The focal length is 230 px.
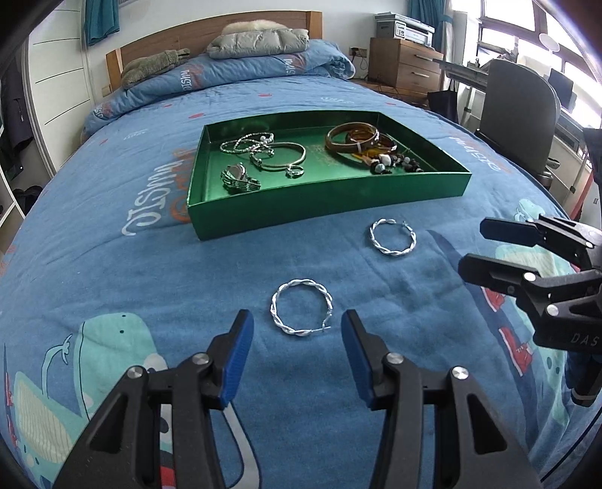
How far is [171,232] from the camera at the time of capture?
185mm

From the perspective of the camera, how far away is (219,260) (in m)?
0.17

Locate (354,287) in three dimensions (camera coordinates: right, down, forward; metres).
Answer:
(0.038, 0.023, 0.152)

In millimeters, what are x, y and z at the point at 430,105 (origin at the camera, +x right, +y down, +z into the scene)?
(1026, -1145, 1301)

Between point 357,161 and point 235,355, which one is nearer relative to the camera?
point 235,355

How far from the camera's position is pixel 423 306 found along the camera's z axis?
140mm

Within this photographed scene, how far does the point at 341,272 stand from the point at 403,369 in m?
0.09

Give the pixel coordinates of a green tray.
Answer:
(324, 199)

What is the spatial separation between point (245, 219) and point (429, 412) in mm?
188

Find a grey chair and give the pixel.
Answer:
[519, 113]

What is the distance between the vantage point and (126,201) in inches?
8.78

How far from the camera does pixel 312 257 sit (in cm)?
16.7

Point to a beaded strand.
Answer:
(391, 162)

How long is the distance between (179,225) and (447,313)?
23.1 cm

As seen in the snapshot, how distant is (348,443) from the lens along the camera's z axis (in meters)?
0.09

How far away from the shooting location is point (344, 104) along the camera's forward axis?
0.51 m

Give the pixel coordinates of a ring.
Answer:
(294, 171)

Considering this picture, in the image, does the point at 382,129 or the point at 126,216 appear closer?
the point at 126,216

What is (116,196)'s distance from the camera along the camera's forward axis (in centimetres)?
23.6

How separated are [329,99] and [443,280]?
0.61 m

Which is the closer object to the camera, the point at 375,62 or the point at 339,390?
the point at 339,390

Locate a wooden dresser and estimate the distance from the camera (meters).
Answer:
(406, 68), 1.145 meters
